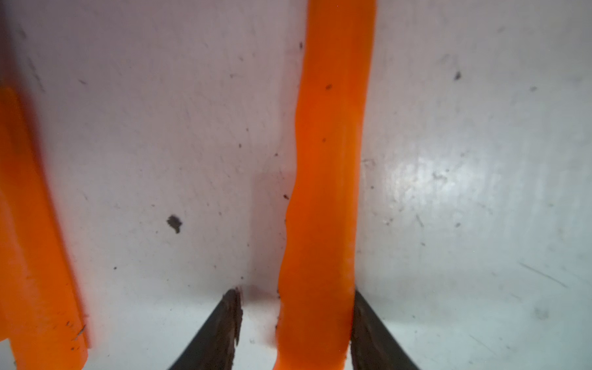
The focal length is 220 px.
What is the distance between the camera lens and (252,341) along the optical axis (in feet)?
0.372

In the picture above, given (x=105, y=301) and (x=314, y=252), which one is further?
(x=105, y=301)

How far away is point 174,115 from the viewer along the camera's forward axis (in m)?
0.071

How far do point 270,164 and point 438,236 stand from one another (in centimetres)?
6.3

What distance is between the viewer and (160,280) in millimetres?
102

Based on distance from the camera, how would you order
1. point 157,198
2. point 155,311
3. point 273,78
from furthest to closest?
point 155,311
point 157,198
point 273,78

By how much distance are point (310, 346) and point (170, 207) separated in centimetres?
7.3

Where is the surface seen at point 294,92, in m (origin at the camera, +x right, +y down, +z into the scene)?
(-0.001, -0.026, 0.065)

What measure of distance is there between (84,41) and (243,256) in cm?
8.5

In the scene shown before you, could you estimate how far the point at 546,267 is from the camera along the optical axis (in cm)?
8.0

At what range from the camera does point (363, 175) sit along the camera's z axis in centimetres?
7.3

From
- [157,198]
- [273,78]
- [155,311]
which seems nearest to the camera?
[273,78]

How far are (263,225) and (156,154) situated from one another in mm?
46

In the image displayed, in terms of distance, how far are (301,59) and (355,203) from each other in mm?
44

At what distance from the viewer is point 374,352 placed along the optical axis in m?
0.065

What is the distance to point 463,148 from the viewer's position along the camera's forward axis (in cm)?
6.7

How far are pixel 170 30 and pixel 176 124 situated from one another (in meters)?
0.025

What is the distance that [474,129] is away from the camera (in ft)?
0.211

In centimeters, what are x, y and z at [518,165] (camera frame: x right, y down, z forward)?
(6.6, -0.5, 6.7)

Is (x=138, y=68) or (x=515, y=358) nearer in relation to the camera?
(x=138, y=68)

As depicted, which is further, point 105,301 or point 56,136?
point 105,301

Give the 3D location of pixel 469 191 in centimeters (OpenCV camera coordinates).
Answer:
(5.5, 0.2, 7.2)

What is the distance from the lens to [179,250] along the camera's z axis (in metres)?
0.094
